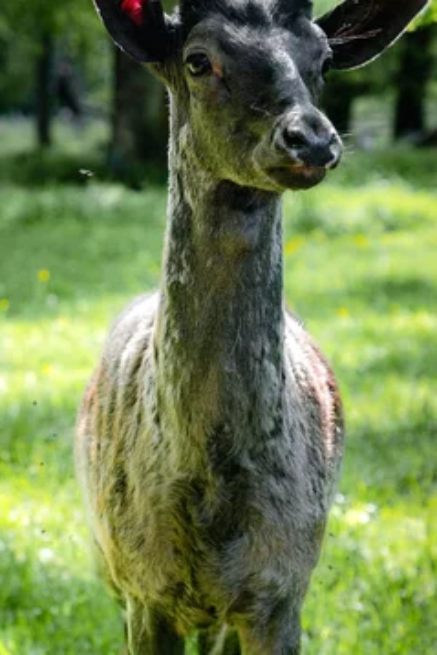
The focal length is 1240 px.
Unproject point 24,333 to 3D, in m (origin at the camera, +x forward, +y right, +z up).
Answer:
(9.72, -1.53, -0.05)

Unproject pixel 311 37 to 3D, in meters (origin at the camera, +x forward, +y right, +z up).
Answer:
(2.94, 0.22, 0.68)

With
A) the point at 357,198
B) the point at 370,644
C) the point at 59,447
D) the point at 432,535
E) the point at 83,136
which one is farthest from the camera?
the point at 83,136

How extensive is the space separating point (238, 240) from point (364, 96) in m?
27.3

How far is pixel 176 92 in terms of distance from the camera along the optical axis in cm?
311

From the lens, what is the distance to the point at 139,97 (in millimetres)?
22745

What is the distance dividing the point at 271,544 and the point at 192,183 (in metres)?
0.89

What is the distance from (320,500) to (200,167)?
0.92 meters

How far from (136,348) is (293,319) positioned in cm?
67

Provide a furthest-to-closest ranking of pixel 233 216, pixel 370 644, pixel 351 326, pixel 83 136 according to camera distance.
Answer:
pixel 83 136 → pixel 351 326 → pixel 370 644 → pixel 233 216

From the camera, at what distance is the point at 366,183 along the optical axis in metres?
20.9

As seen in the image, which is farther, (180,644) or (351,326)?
(351,326)

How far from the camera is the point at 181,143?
3.04 metres

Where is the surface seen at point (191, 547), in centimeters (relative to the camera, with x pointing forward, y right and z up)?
(297, -7, -53)

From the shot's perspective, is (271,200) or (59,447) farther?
(59,447)

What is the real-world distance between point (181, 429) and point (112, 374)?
26.7 inches

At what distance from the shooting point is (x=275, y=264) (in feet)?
10.0

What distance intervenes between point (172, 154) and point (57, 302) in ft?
26.6

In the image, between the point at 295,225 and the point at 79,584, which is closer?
the point at 79,584

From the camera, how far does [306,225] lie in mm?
15663

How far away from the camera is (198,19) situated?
296cm

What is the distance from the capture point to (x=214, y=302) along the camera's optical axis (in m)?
3.00

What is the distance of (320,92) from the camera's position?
2.99m
